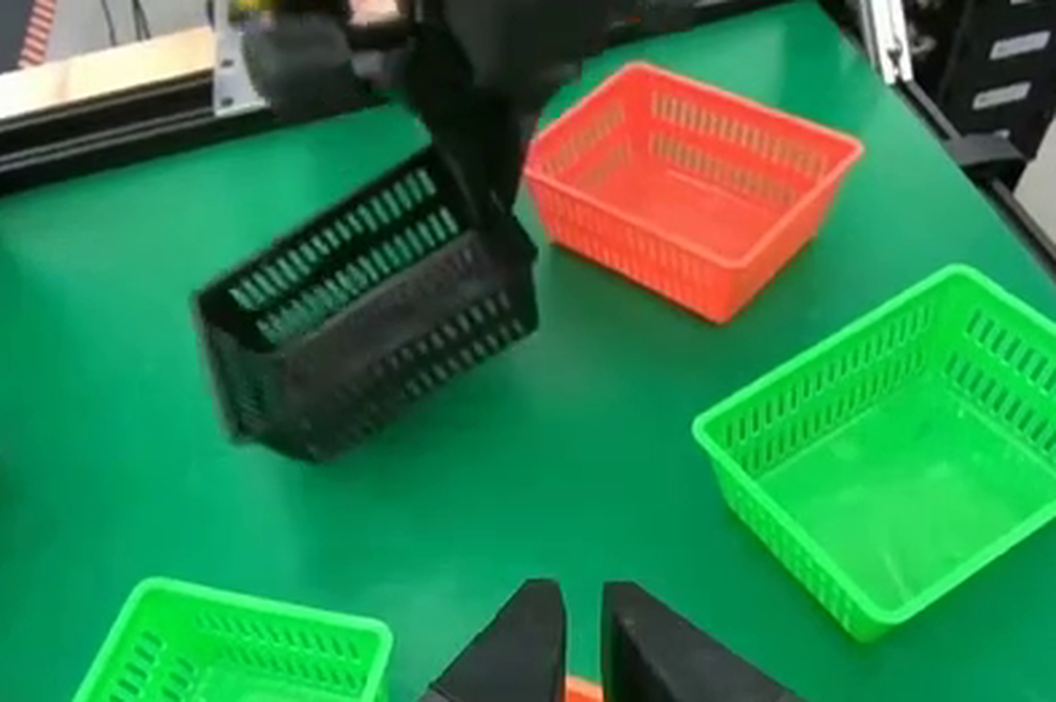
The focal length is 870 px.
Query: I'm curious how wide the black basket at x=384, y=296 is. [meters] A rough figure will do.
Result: About 0.10 m.
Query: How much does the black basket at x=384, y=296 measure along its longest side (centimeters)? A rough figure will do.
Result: Roughly 16 cm at its longest.
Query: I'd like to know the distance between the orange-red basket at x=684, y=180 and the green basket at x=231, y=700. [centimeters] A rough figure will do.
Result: Somewhere around 40 cm.
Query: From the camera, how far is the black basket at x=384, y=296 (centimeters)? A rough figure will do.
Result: The depth is 43 cm.
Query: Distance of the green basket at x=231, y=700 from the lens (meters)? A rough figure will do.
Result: It's about 0.38 m away.
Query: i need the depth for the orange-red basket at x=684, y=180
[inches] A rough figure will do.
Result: Roughly 21 in from the viewpoint.
